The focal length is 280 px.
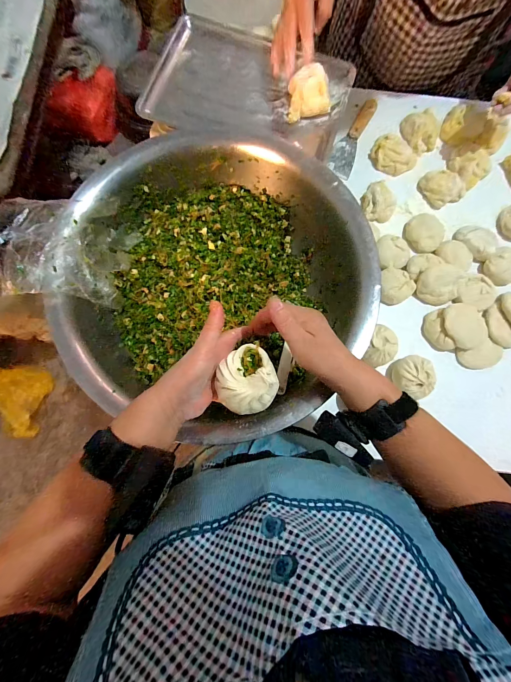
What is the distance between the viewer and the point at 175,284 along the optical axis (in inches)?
17.39

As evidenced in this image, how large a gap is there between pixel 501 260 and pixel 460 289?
0.107 meters

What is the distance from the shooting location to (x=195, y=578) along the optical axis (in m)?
0.185

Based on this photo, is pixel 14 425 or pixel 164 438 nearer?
pixel 164 438

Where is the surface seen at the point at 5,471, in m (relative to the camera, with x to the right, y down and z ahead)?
(-1.013, 0.529, 1.121)

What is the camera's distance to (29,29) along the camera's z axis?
0.767 m

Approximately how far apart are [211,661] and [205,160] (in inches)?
22.20

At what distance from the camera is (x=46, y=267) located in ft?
1.193

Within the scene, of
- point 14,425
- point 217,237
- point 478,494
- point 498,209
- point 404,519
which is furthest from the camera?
point 14,425

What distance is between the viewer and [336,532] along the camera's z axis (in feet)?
0.677

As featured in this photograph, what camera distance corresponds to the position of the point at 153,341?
1.427ft

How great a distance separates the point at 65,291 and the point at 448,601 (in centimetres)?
49.6

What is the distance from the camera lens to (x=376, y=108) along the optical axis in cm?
61.1

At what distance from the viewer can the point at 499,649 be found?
15.2cm

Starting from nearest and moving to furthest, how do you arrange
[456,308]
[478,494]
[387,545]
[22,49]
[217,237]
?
1. [387,545]
2. [478,494]
3. [217,237]
4. [456,308]
5. [22,49]

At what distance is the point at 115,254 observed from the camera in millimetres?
455

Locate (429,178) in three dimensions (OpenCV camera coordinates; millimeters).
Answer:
(360, -336, 571)

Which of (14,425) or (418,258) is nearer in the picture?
(418,258)

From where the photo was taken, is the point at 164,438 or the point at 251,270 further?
the point at 251,270

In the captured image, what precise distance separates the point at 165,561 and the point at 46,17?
125.2 cm

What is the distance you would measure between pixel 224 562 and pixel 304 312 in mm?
230

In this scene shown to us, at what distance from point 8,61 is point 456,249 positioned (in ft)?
3.932

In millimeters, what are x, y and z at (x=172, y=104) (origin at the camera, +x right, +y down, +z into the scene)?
(-138, -394, 460)
